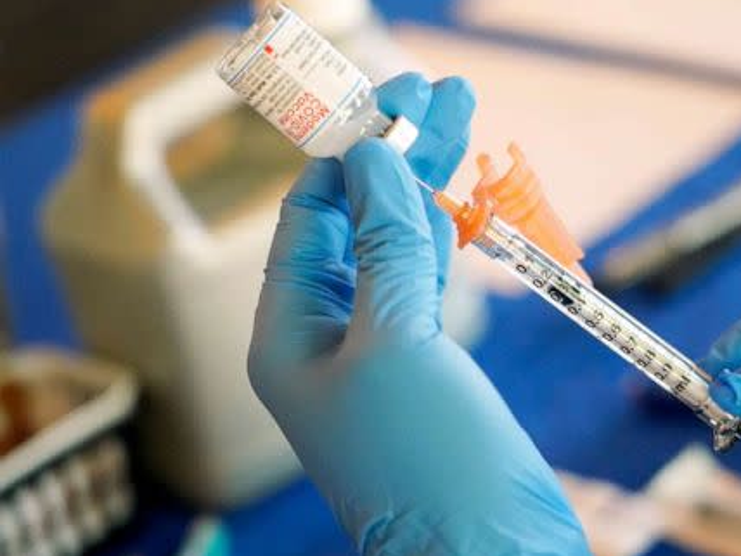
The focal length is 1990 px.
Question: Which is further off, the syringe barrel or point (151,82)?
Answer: point (151,82)

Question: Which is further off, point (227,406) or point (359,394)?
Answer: point (227,406)

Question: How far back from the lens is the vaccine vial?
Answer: about 49.0 cm

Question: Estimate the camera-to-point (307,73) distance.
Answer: about 48.9 cm

